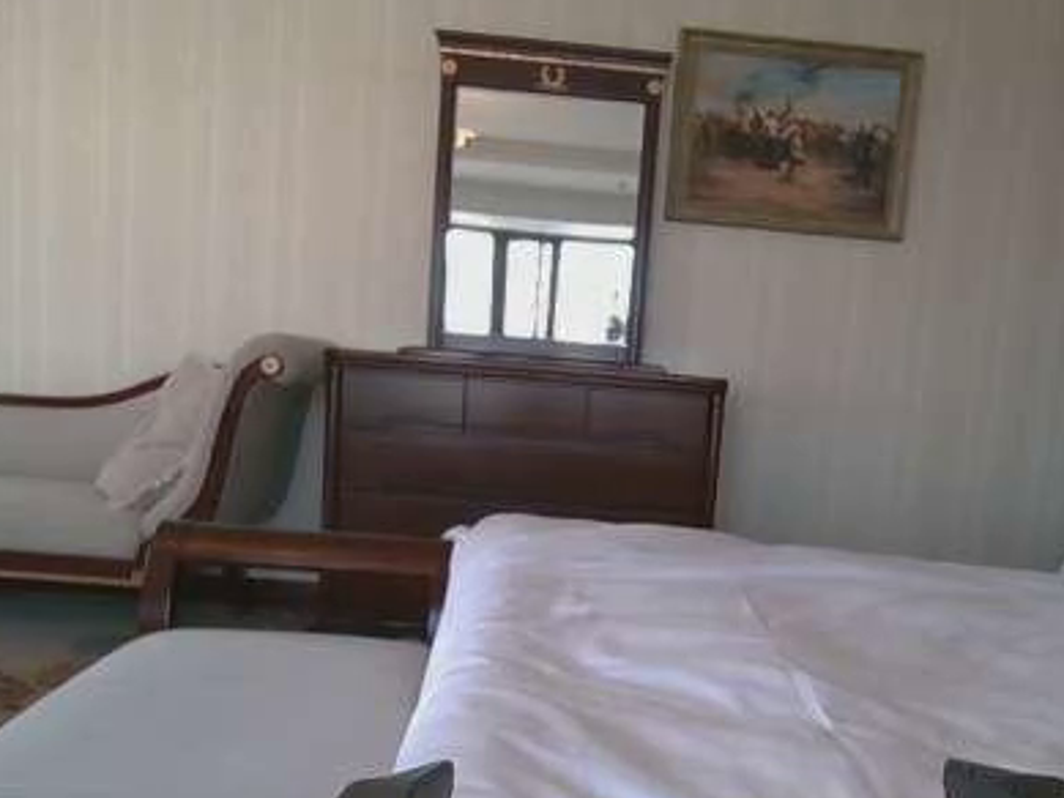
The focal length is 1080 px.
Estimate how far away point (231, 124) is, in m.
3.39
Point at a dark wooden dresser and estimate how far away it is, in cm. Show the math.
Position in the image: (447, 441)
Opposite edges: (329, 439), (717, 454)
Size in the image = √((717 − 329)² + (454 − 439)²) = 388 px
Actual size ≈ 112.2 cm
Distance from the camera = focal length × actual size ÷ size in the image = 1080 × 112.2 ÷ 388 = 312.3 cm
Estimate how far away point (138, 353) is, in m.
3.47
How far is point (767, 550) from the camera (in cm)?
154.1
